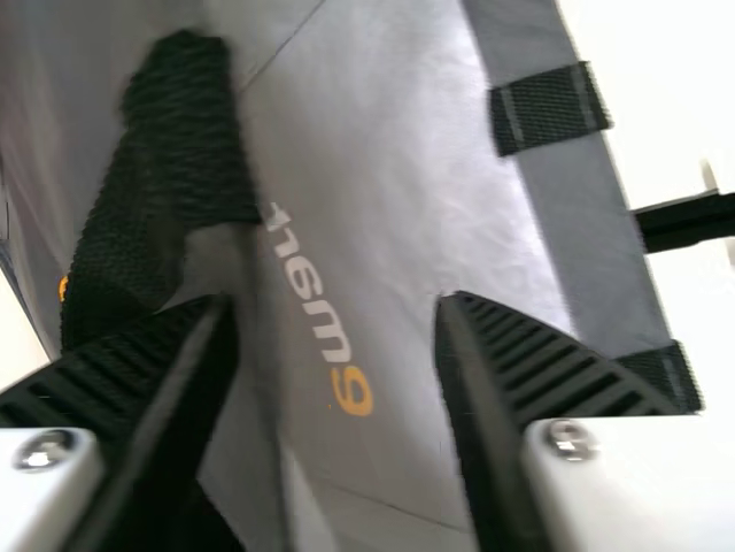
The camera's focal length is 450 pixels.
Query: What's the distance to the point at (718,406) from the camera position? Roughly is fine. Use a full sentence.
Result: Along the camera's viewing axis, the point at (718,406) is 42 centimeters out.
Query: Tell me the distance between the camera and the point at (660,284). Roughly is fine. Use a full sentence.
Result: Along the camera's viewing axis, the point at (660,284) is 41 centimeters out.
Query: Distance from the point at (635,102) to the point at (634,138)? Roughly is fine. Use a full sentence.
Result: The point at (635,102) lies at a distance from the point at (634,138) of about 3 centimeters.
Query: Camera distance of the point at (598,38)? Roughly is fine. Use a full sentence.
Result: Looking through the camera, the point at (598,38) is about 37 centimeters away.
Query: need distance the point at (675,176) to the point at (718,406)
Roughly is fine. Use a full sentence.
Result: The point at (675,176) and the point at (718,406) sit about 22 centimeters from each other.
